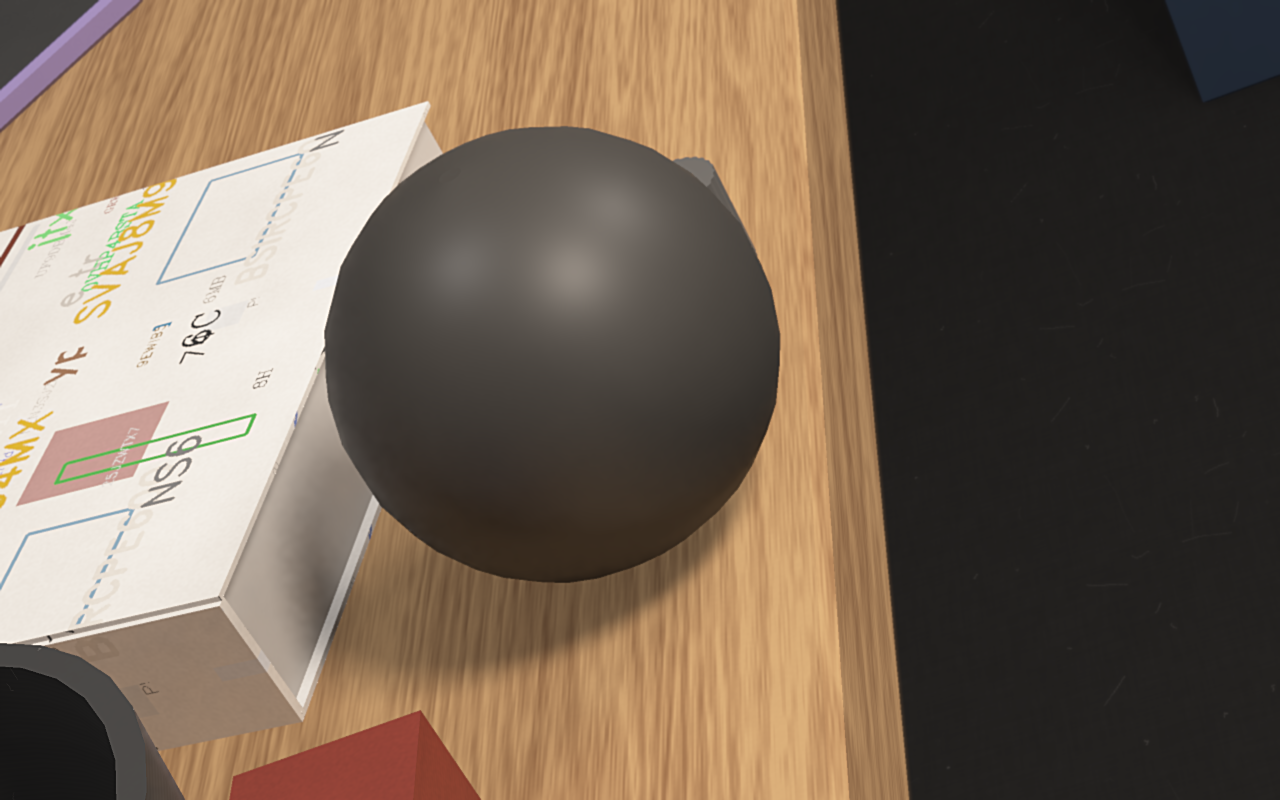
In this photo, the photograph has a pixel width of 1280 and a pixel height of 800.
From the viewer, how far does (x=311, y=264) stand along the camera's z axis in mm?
451

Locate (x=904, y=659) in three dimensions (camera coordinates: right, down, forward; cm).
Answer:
(17.6, 17.3, 172.2)

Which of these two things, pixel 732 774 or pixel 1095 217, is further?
pixel 1095 217

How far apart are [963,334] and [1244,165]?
0.834 ft

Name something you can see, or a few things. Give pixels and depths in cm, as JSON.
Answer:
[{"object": "ball", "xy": [552, 354], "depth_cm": 34.6}]

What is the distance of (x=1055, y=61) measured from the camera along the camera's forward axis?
87.68 inches

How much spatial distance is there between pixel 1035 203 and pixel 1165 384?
0.956 feet

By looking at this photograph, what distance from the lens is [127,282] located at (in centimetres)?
47.7

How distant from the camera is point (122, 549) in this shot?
0.403m

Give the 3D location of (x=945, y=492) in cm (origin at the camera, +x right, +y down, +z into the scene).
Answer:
(21.7, 6.6, 183.9)

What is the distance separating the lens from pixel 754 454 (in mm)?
373

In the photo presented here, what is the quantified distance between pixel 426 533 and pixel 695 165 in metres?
0.098

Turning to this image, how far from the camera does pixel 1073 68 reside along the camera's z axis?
2.206m

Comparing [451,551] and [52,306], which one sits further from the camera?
[52,306]

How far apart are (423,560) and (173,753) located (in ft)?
0.162

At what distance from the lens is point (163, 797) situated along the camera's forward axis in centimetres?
22.9

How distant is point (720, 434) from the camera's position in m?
0.359
